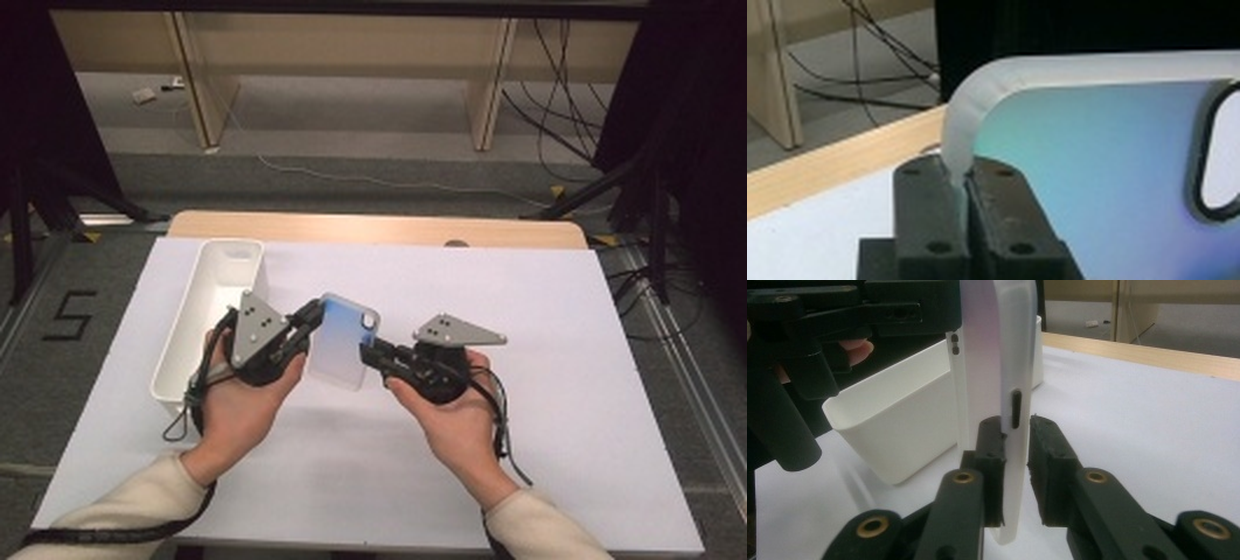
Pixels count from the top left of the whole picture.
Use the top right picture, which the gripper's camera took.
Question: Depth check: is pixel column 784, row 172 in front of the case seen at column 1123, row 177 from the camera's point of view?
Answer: no

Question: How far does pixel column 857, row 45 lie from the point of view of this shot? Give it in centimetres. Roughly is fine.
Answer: around 229 centimetres

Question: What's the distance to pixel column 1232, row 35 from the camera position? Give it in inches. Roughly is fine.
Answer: around 46 inches

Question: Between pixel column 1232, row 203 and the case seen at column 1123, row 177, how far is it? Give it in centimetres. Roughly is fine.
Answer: around 3 centimetres

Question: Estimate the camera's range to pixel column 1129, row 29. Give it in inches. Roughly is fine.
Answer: around 52 inches

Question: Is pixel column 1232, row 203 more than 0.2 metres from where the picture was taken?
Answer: no

